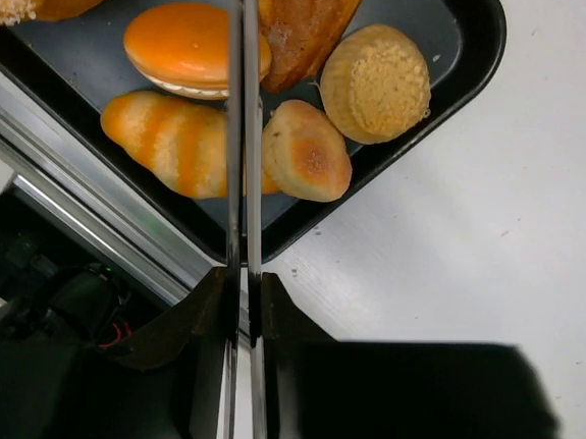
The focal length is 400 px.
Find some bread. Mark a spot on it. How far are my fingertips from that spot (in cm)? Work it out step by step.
Where the fingertips would meet: at (243, 277), depth ≈ 14.9 cm
Bread: at (376, 92), depth ≈ 22.7 cm
Forward = object depth - fingertip depth = 22.7 - 14.9 = 7.8 cm
Right of the fingertips ≈ 7.2 cm
Down from the fingertips ≈ -9.7 cm
Straight-line distance = √(forward² + right² + down²) = √(7.8² + 7.2² + (-9.7)²) = 14.4 cm
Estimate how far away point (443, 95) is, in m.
0.25
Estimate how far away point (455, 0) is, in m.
0.23
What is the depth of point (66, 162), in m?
0.32
